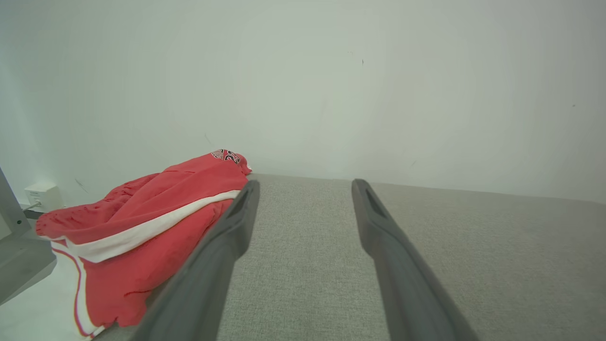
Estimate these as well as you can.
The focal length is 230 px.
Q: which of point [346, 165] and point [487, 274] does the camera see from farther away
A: point [346, 165]
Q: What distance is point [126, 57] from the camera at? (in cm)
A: approx. 56 cm
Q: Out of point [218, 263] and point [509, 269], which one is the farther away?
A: point [509, 269]
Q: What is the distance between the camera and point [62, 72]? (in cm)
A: approx. 58 cm
